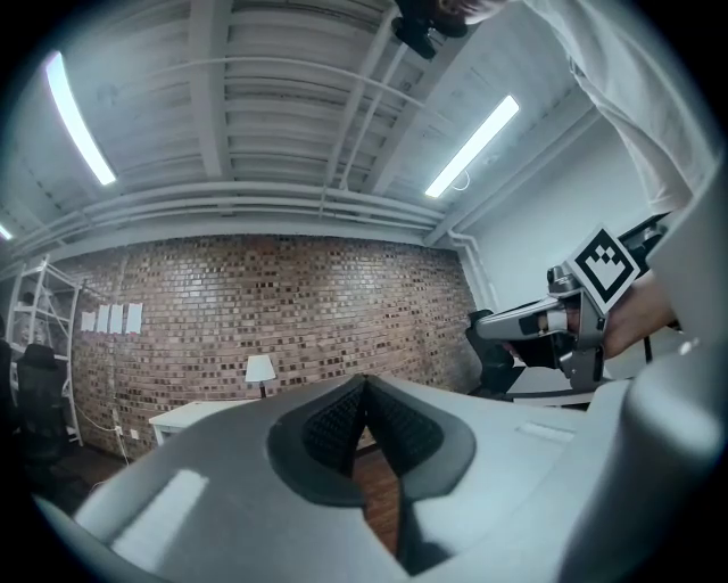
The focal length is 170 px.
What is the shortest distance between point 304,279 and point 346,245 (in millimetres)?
692

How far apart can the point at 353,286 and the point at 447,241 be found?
1.988 meters

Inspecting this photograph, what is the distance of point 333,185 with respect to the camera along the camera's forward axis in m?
1.811

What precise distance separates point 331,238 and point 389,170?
102.2 cm

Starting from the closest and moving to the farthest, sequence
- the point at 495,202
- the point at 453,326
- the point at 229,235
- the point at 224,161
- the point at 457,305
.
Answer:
the point at 224,161, the point at 229,235, the point at 495,202, the point at 453,326, the point at 457,305

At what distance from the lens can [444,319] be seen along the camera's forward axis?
2.259m

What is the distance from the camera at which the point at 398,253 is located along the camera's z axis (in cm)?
234.9

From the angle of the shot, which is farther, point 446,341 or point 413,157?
point 446,341

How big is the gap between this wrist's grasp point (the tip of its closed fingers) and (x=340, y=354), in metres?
1.594

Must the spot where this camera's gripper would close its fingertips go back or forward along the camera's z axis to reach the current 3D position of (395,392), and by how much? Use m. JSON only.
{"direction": "back", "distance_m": 0.026}

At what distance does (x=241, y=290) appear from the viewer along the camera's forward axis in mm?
1423

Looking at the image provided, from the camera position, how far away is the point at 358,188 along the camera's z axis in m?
2.082

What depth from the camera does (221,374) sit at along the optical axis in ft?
3.672

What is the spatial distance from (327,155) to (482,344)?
2644mm

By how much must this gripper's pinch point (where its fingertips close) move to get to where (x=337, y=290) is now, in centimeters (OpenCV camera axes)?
(-29.1, -5.1, 169.3)

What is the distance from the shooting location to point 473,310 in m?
2.603

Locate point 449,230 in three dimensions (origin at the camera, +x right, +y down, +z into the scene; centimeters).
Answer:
(124.9, -87.6, 226.4)

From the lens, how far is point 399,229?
254.9cm

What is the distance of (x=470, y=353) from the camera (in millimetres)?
2240

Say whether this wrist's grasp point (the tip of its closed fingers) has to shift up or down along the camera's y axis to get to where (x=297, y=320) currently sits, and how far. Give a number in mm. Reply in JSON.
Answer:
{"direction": "down", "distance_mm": 228}

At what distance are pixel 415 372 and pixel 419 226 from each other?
200.9 cm

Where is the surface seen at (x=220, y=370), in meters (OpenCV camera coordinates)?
(-1.221, 0.680, 1.123)

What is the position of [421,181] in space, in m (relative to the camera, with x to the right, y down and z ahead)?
(0.799, -1.519, 2.082)

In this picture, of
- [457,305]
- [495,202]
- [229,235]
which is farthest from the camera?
[457,305]

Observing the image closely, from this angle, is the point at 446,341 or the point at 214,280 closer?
the point at 214,280

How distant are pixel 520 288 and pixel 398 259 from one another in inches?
71.33

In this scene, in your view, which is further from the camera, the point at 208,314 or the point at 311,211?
the point at 311,211
